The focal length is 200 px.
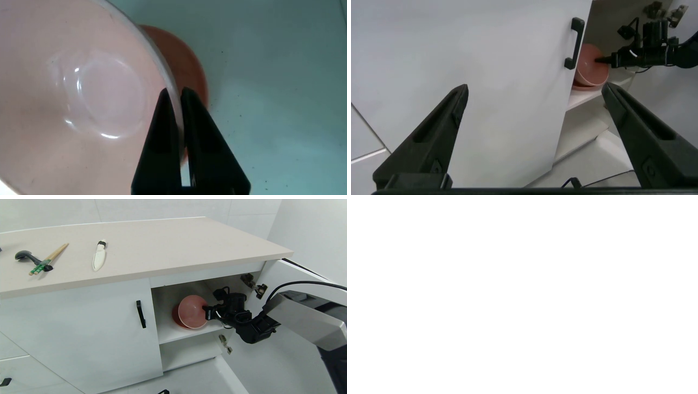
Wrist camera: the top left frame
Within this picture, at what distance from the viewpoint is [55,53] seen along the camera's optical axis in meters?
0.147

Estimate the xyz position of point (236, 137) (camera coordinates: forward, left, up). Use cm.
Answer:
(16.0, -5.0, -3.2)

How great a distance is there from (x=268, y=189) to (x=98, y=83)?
15.0 centimetres

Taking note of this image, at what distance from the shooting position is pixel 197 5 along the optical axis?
220mm

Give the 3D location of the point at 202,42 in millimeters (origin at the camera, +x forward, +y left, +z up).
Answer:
(200, -29, 56)

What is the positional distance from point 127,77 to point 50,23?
0.206 feet

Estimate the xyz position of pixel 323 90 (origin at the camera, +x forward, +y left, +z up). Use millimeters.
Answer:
(161, -119, 6)

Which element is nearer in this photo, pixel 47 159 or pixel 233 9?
pixel 47 159

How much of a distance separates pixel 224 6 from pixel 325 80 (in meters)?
0.118

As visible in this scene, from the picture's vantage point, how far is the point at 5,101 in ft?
0.471

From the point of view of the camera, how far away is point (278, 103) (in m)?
0.164

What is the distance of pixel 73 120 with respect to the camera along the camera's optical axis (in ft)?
0.548

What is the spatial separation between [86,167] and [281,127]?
15.8 centimetres

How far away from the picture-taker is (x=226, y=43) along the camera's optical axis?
7.66 inches

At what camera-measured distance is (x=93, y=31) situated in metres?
0.132

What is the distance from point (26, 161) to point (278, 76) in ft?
0.706

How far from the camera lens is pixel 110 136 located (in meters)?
0.167

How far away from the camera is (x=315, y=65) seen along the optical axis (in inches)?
6.69

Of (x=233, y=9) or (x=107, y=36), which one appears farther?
(x=233, y=9)

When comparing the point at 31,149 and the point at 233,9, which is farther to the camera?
the point at 233,9

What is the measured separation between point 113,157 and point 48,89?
77 millimetres
